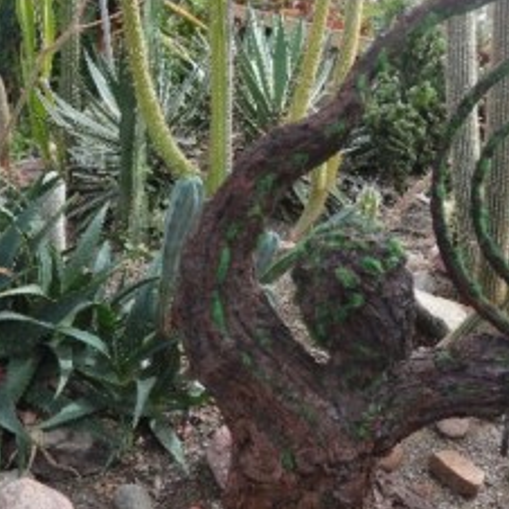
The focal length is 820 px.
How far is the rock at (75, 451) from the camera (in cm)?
180.4
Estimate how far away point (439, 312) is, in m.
2.51
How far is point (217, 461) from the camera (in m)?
1.79
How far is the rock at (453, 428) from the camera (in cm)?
206.1
